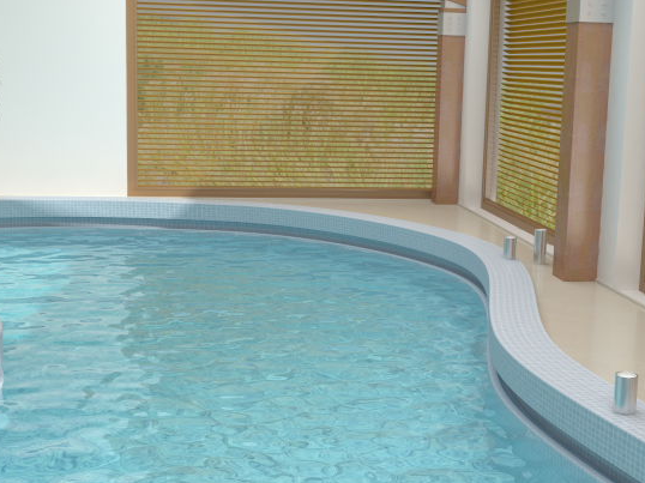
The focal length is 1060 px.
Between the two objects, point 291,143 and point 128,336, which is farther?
point 291,143

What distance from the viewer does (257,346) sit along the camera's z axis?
25.5 ft

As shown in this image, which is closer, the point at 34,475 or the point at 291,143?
the point at 34,475

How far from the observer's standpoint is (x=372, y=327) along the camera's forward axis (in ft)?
27.6

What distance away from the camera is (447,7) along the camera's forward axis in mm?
13557

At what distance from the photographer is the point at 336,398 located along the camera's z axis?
662 centimetres

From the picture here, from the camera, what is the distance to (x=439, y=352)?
7.70m

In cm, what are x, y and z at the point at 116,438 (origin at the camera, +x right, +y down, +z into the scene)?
(-112, 107, 587)

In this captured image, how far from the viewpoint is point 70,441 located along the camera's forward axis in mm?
5805

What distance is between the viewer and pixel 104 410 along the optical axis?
6323mm

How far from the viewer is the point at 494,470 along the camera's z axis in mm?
5475

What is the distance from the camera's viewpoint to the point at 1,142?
13.5 metres

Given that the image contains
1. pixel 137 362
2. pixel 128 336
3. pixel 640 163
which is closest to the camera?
pixel 137 362

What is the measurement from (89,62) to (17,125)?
1.19m

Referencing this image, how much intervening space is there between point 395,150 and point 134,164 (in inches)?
293

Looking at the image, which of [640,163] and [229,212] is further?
[229,212]

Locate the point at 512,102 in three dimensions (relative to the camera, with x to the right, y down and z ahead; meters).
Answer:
(2.36, -1.73, 13.13)

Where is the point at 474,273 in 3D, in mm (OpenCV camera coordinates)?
(1425, 304, 9933)

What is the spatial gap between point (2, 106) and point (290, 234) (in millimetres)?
4001

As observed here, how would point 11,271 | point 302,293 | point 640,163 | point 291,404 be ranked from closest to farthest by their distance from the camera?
point 291,404
point 640,163
point 302,293
point 11,271

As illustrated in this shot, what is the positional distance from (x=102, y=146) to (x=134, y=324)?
5.75 m

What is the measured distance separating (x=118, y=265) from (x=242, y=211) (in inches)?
96.7

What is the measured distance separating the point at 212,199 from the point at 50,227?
210 cm
